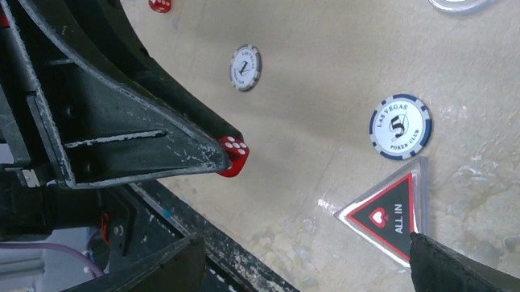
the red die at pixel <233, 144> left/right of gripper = Left
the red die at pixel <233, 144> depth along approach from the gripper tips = 6.6 cm
